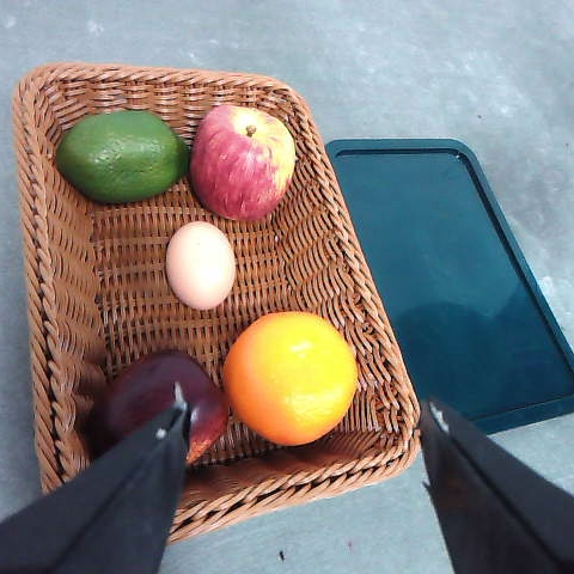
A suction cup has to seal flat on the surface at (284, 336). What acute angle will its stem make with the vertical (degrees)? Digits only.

19

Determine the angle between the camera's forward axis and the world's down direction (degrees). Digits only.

32

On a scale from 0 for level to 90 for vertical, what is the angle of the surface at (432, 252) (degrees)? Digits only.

0

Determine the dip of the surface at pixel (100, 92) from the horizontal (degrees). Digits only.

62

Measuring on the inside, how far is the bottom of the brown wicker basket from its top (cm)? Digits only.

5.5

